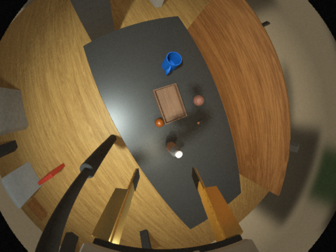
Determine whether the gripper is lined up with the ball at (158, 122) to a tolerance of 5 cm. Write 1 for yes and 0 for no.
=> 1
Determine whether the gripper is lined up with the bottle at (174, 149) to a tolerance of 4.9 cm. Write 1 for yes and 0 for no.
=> 0
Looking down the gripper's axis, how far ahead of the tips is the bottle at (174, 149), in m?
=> 0.328 m.
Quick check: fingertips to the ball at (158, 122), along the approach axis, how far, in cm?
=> 38.1 cm.
